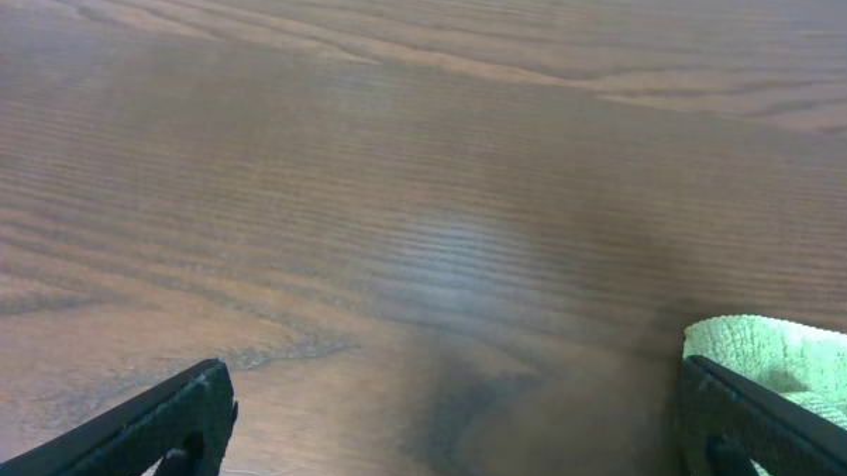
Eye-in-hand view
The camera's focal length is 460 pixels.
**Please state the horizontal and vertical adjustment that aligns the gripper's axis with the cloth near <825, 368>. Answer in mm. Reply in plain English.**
The sideways and vertical offset from the gripper's axis to the cloth near <825, 368> is 155mm to the right and 59mm down.

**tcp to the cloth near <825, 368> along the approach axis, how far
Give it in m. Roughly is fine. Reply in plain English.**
The fingertips would draw even with the cloth near <825, 368> after a forward move of 0.07m.

